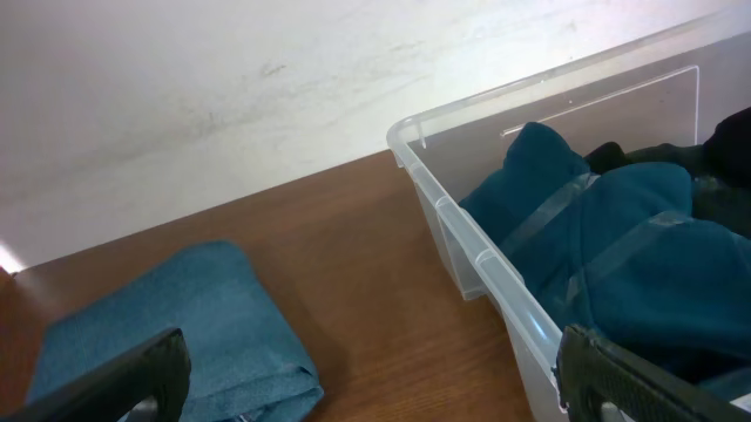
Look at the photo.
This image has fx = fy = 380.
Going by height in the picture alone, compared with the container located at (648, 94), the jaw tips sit lower.
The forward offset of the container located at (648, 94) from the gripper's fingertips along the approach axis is 28 centimetres.
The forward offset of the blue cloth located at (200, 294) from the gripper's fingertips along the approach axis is 19 centimetres.
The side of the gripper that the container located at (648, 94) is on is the right.
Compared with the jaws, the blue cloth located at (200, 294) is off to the left.
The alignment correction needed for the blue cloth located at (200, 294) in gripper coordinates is 15 centimetres left and 14 centimetres down.
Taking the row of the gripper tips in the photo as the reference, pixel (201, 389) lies below it.
